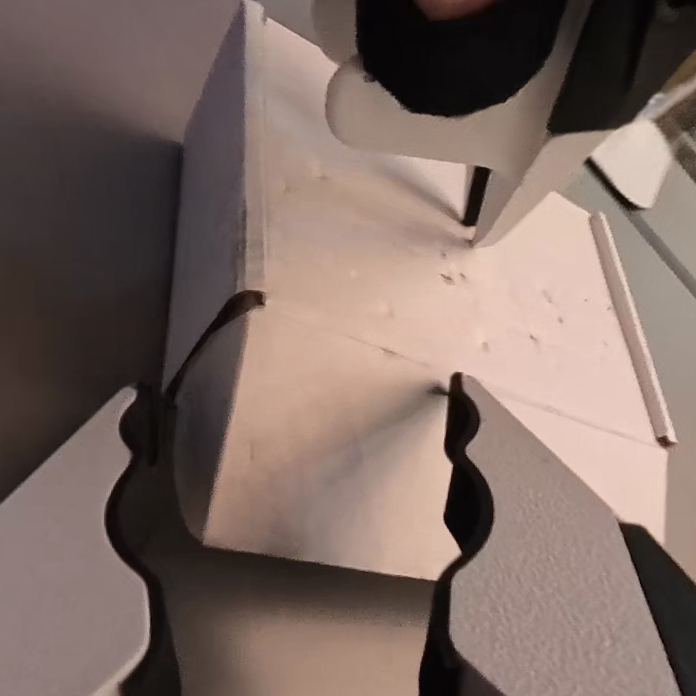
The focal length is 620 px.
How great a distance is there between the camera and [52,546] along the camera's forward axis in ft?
0.267

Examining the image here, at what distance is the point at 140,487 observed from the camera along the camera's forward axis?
0.151 m

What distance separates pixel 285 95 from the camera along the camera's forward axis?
7.00 inches

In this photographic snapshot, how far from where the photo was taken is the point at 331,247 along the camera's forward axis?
0.520ft

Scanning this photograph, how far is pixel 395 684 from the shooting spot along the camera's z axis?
163 millimetres

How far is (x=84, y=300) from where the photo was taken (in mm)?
170

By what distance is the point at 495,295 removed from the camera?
191 mm

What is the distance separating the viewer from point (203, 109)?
0.656ft

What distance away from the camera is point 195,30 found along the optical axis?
0.865 ft
